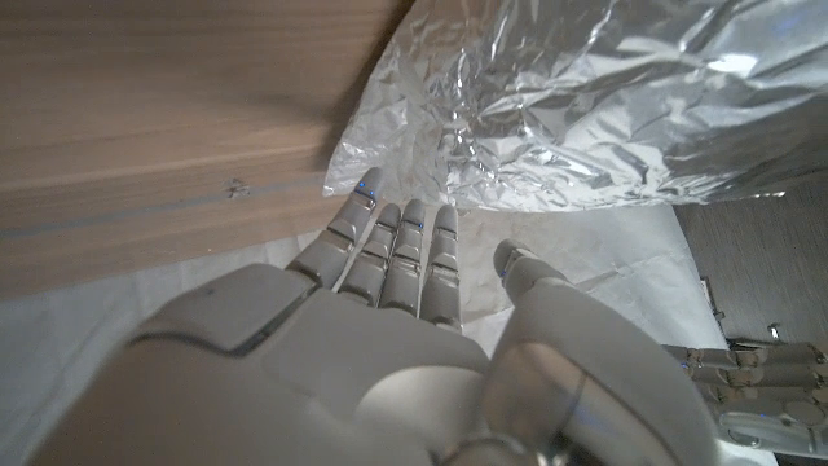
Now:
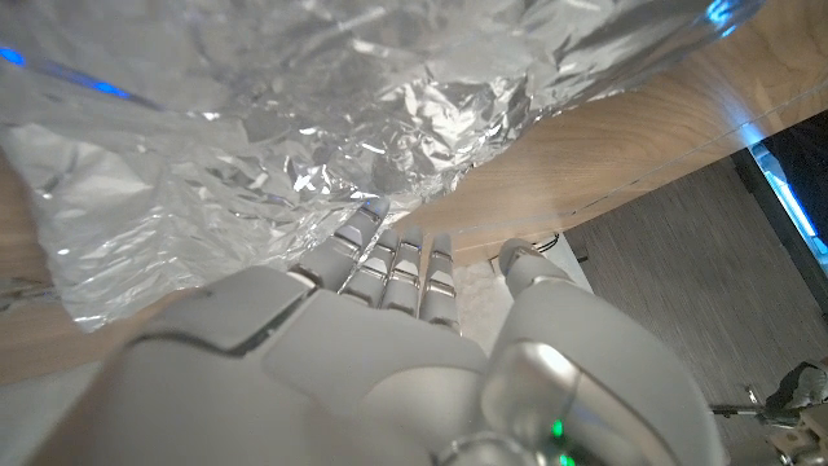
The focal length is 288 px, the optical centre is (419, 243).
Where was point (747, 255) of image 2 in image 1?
out of view
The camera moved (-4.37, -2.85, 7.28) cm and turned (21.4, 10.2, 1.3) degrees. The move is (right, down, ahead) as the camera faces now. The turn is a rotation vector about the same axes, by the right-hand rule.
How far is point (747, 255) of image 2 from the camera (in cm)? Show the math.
Match in image 1: out of view, so can't triangulate
Depth by eye ≈ 140.9 cm
